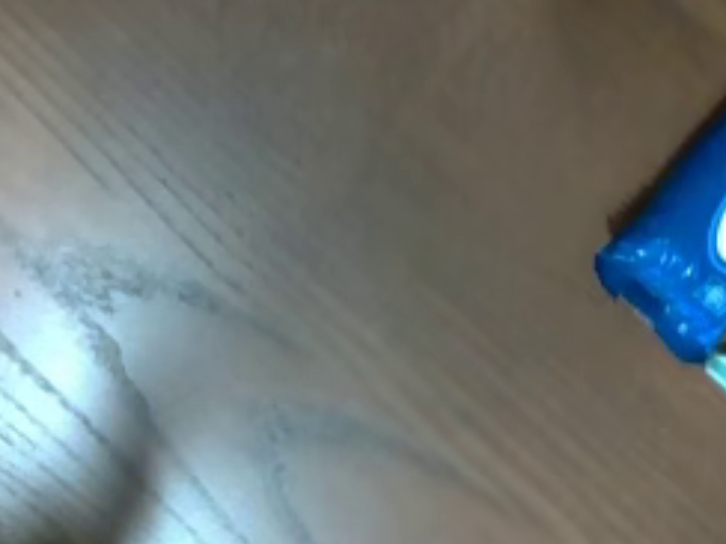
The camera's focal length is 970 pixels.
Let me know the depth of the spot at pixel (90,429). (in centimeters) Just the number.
37.8
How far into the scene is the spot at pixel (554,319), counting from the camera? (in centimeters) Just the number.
36.9
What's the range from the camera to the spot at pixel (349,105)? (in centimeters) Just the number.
35.6
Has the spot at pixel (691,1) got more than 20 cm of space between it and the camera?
Yes.
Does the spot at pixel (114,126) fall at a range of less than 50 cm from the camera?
Yes.
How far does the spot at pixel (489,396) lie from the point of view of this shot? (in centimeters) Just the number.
37.5
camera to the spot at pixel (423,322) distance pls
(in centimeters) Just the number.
37.0
